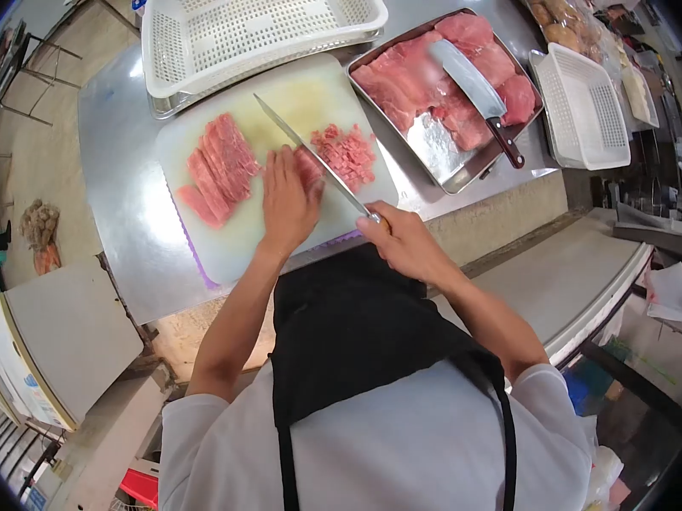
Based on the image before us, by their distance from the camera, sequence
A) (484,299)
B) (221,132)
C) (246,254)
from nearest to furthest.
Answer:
(484,299)
(221,132)
(246,254)

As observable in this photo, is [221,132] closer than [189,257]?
Yes

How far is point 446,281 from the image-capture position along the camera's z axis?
30.6 cm

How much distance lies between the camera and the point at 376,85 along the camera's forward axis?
40.0 centimetres

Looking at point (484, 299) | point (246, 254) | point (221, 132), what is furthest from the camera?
point (246, 254)

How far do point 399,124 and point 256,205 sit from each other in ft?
0.978

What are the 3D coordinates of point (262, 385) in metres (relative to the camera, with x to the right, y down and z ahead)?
(-0.081, 0.138, 0.243)

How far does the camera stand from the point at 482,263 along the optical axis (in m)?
1.341

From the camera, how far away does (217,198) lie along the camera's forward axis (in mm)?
400

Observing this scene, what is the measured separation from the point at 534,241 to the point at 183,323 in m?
2.210

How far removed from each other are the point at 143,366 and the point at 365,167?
1.748 meters

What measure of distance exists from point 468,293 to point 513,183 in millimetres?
386

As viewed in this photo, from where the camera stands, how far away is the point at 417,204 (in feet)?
1.649

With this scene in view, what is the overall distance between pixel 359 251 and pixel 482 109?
1.252 ft

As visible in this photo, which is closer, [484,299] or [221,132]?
[484,299]

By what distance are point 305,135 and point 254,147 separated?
0.104m

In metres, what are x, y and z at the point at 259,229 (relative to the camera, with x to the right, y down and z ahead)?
(-0.146, -0.047, 0.451)

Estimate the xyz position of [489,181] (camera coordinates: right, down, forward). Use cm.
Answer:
(34.1, -16.6, 50.9)

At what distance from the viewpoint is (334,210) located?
0.476 m

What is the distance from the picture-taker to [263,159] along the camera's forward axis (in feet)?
1.491

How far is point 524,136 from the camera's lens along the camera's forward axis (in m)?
0.490

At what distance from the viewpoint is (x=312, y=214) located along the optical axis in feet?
1.320
